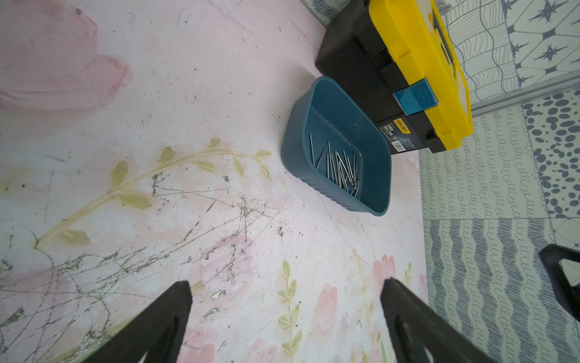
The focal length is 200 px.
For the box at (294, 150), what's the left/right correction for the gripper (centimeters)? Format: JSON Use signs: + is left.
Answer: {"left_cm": -1.3}
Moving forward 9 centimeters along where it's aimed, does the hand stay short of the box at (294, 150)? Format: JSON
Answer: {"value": true}
